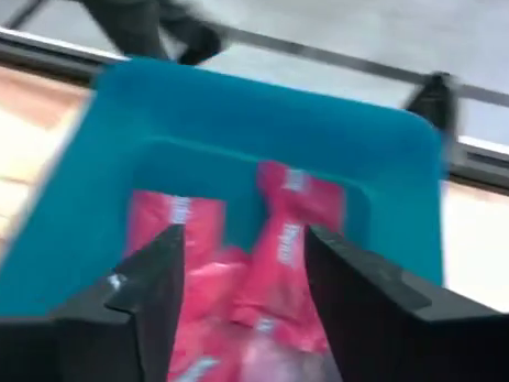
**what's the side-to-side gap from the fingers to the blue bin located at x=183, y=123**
3.5 centimeters to the left

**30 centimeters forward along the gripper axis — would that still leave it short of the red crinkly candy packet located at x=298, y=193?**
nope

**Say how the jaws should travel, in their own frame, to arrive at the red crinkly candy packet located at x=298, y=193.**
4.1 centimeters to the right, 3.4 centimeters down, 12.3 centimeters forward

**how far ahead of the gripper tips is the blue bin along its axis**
14.5 centimeters

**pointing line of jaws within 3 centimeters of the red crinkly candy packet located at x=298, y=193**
nope

